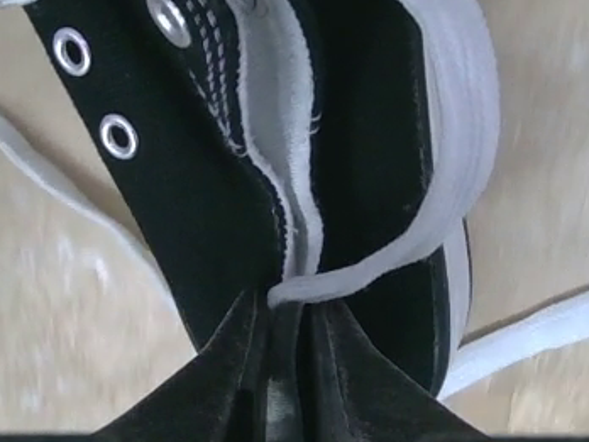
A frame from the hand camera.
Euclidean the point at (87, 14)–the point at (435, 375) (cm): 9
distance camera to the point at (78, 234) (cm): 20
the point at (141, 278) camera range (cm): 20
nearer the camera, the point at (583, 315) or the point at (513, 55): point at (513, 55)
greater camera distance (the point at (451, 415), the point at (87, 14)): point at (87, 14)
lens-to-point at (435, 375) distance (cm): 14
